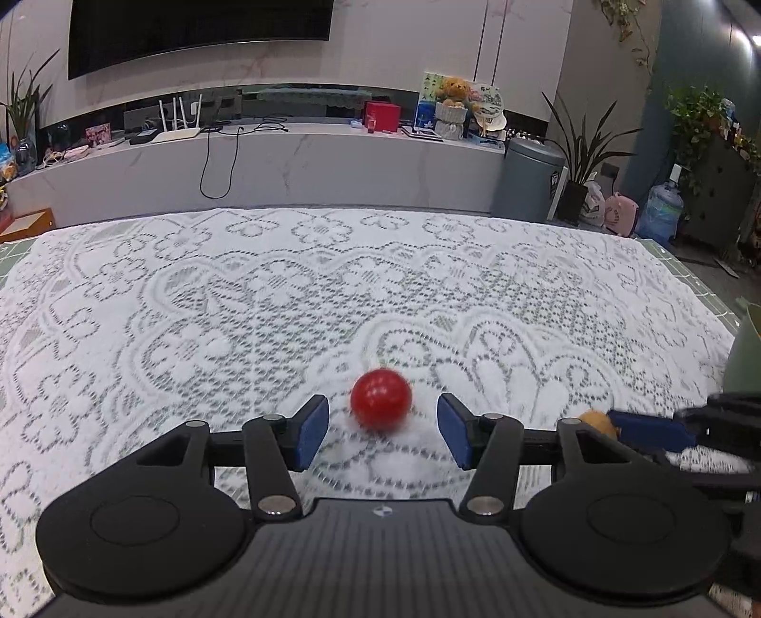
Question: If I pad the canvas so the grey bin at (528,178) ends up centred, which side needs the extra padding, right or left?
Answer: right

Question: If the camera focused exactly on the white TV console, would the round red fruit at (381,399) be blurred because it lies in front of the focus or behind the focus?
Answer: in front of the focus

